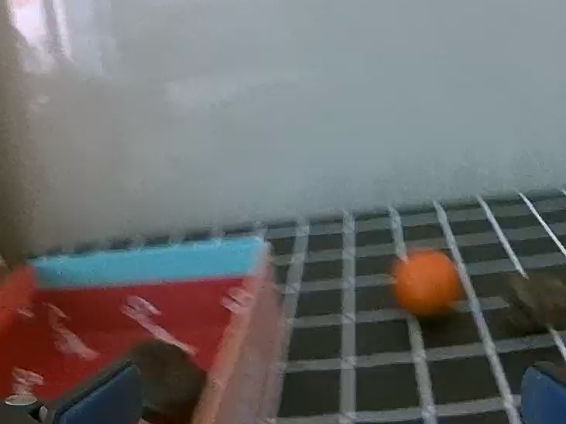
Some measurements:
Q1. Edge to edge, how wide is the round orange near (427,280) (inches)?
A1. roughly 1.5 in

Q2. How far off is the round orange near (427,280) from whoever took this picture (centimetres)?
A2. roughly 32.5 cm

